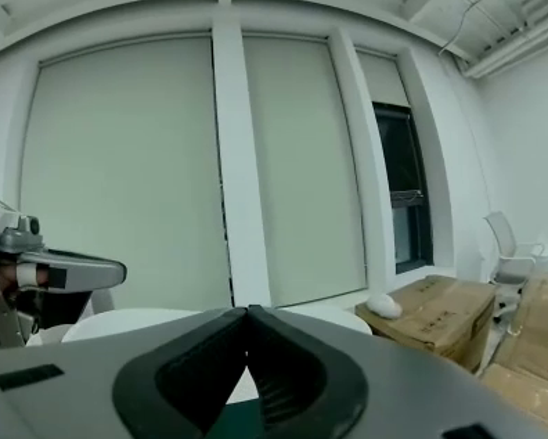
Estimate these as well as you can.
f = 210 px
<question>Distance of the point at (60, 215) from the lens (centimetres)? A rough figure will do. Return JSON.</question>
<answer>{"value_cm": 99}</answer>
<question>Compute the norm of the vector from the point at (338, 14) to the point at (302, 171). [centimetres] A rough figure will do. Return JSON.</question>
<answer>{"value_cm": 152}</answer>
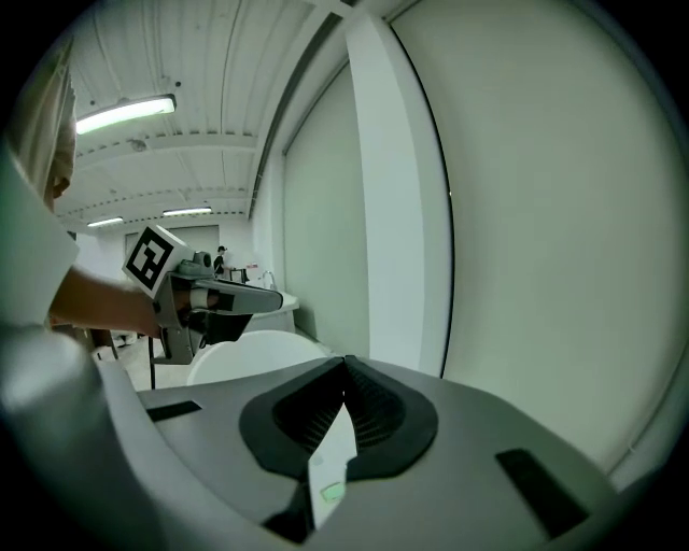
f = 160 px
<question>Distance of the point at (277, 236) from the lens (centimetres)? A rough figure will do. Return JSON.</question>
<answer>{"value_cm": 184}</answer>
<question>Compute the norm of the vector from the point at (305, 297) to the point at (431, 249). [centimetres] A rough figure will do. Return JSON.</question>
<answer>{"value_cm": 125}</answer>
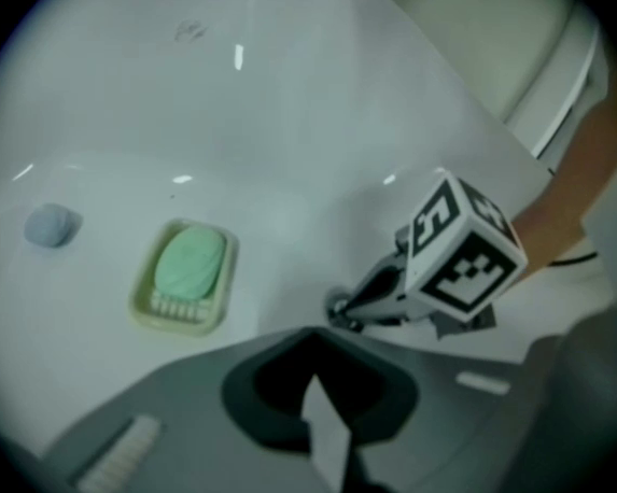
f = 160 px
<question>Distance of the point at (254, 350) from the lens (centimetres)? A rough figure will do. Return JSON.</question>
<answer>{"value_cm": 7}</answer>
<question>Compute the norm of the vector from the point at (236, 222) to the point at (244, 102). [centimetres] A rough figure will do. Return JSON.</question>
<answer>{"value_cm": 17}</answer>
